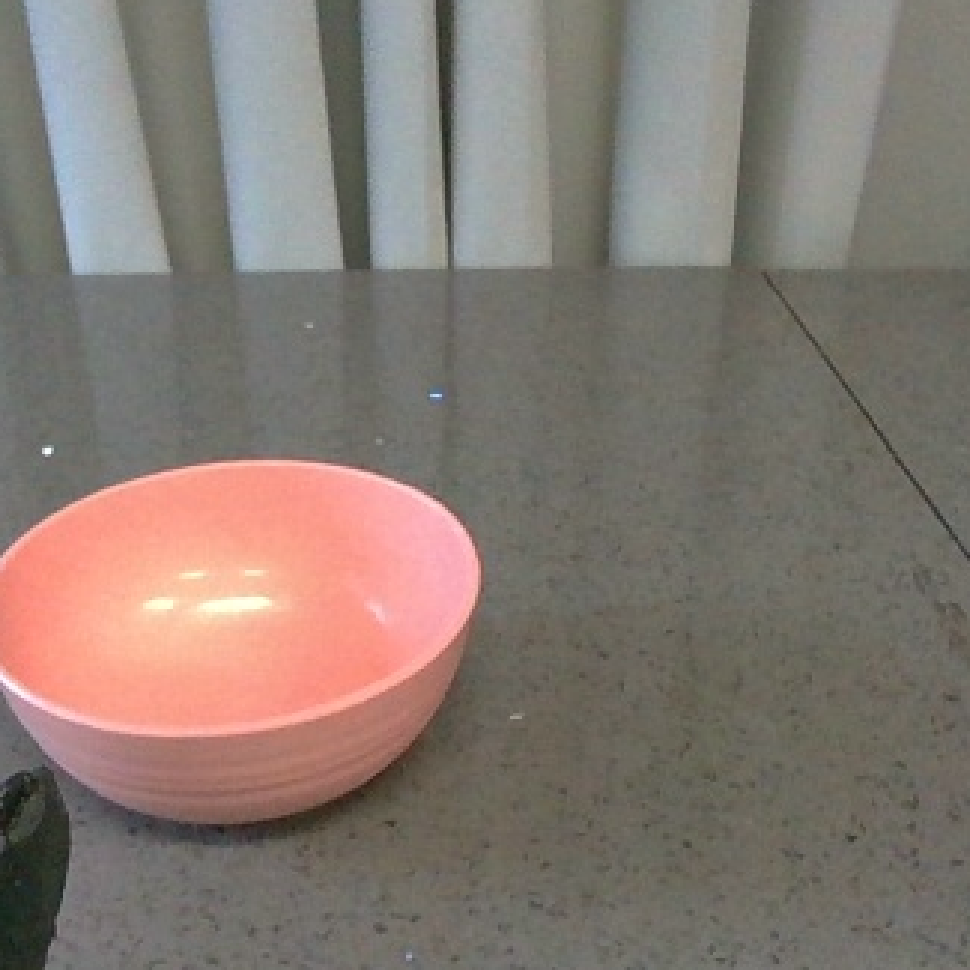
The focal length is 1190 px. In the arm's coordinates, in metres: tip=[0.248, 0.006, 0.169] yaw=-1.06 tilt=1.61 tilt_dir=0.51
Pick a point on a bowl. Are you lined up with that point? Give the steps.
Bowl: at (225, 652)
Going straight down, the gripper lands: below the image
Offset right in the image: about -0.072 m
Offset up in the image: about 0.238 m
Image right, in the arm's axes = (cos(yaw), sin(yaw)) = (cos(-1.06), sin(-1.06)) = (0.489, -0.872)
Image up, in the arm's axes = (-sin(yaw), cos(yaw)) = (0.872, 0.489)
Move = offset right * image right + offset up * image up = -0.072 * (0.489, -0.872) + 0.238 * (0.872, 0.489) = (0.172, 0.179) m
New position = tip + move = (0.248, 0.006) + (0.172, 0.179) = (0.420, 0.185) m
Length of the move = sqrt(0.172^2 + 0.179^2) = 0.248 m
Lined up (within 0.02 m)? 0.248 >= 0.02, so no
